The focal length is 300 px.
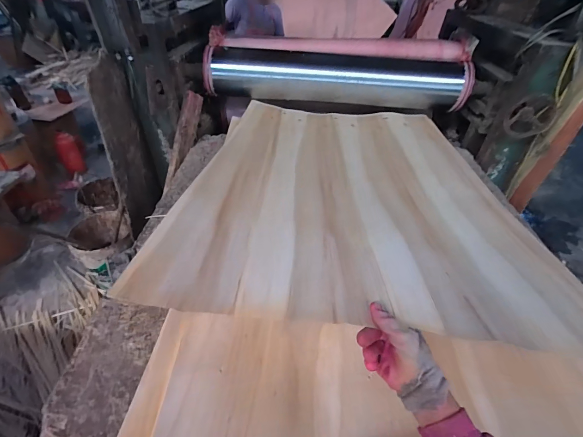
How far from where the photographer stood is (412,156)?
1115 millimetres

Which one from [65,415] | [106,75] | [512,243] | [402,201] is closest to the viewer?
[65,415]

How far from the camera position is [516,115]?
1.14m

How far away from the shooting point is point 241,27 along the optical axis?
2282mm

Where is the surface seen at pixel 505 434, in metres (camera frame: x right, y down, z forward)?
(0.340, 0.343, 0.472)

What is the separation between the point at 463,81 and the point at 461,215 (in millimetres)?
807

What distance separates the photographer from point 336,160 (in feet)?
3.47

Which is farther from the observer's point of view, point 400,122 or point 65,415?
point 400,122

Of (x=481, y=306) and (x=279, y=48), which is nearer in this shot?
(x=481, y=306)

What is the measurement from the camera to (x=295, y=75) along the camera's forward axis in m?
1.33

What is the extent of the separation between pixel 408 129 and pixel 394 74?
0.950ft

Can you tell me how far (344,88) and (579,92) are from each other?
88.9cm

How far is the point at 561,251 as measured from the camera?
2142 millimetres

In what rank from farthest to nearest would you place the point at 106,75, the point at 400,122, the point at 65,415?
the point at 400,122 > the point at 106,75 > the point at 65,415

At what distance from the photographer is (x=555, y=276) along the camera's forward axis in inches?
23.69

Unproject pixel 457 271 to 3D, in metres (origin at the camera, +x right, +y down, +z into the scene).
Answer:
(0.320, 0.102, 0.575)

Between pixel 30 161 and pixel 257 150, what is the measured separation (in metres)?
2.11

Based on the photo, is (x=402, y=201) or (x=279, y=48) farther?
(x=279, y=48)

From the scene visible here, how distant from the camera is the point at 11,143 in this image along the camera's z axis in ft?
6.59

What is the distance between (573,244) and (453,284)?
90.55 inches

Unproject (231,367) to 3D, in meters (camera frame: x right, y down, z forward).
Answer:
(-0.112, 0.279, 0.551)

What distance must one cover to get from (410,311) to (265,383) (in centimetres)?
28.8

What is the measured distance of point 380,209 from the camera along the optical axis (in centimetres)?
76.3
